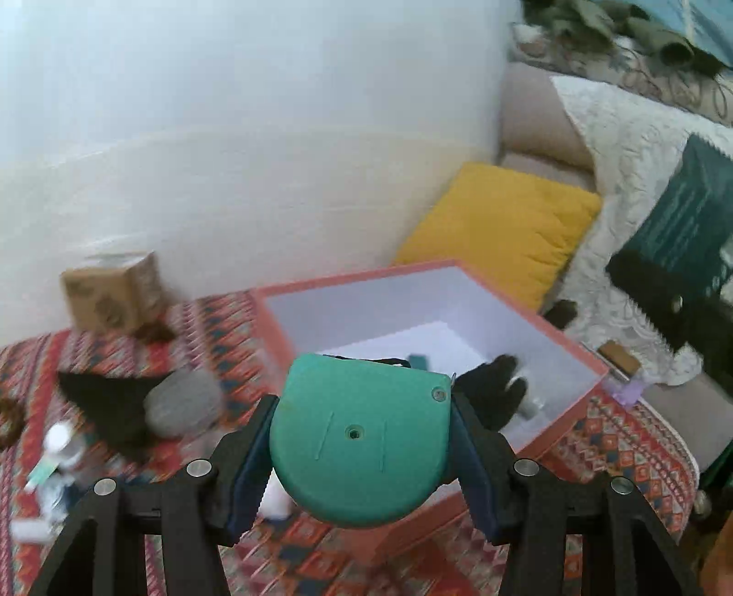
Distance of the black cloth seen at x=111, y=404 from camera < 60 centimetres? yes
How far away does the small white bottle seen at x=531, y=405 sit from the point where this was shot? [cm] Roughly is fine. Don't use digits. forty-two centimetres
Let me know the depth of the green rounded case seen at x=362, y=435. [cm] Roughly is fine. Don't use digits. nine centimetres
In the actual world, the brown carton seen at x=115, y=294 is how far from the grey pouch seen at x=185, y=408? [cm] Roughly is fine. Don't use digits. twenty-five centimetres
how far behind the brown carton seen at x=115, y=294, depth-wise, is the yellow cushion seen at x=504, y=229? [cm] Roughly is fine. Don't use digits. twenty-two centimetres
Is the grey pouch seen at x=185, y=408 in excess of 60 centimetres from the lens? no
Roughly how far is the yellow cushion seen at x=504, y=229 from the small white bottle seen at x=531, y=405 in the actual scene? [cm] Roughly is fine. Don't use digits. thirty-eight centimetres
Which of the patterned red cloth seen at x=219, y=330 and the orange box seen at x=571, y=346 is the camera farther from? the patterned red cloth
